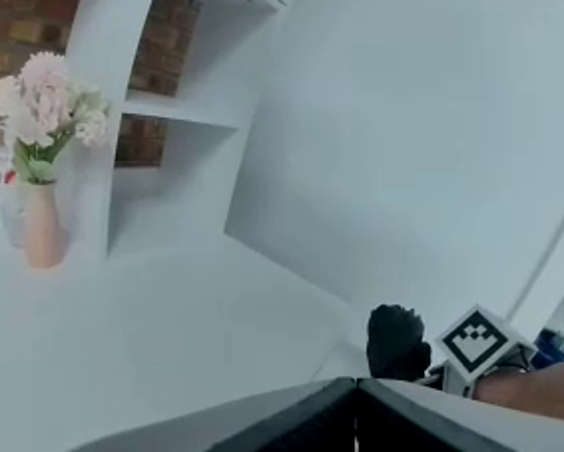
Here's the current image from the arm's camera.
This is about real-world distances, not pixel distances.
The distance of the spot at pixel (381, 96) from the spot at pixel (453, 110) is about 19 centimetres.
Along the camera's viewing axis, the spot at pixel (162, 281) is 49 centimetres out.
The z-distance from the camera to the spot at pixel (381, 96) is 71 centimetres.
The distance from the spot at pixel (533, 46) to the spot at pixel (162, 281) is 94 centimetres.
